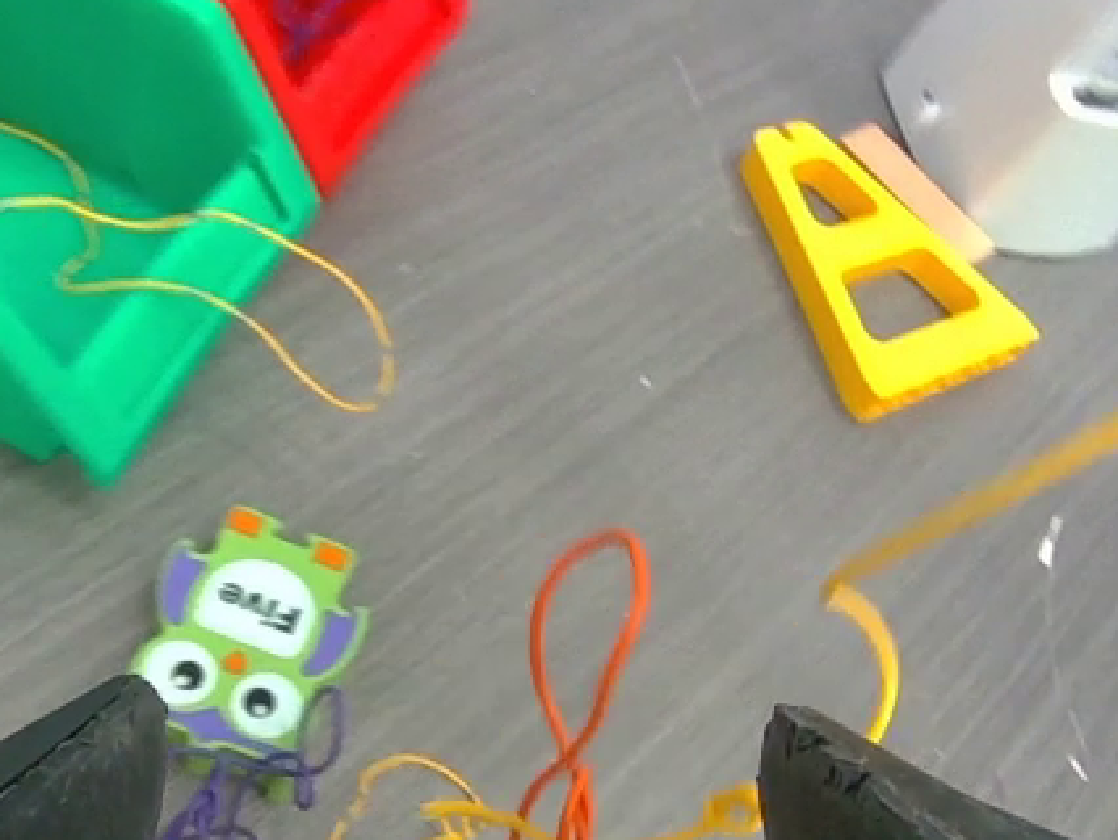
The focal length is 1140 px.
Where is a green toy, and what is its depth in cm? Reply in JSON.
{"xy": [255, 647], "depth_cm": 29.3}
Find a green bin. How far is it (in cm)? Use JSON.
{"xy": [61, 40], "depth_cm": 32.5}
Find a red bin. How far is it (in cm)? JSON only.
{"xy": [347, 17], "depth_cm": 40.0}
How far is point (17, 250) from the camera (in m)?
0.344
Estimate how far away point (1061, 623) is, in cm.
40.3
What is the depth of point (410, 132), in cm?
41.8
